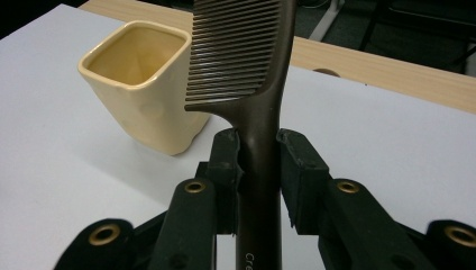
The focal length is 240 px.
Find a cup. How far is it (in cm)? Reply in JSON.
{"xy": [133, 69], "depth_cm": 26.1}
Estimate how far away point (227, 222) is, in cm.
7.8
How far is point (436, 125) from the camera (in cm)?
26.8
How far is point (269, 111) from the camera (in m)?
0.093
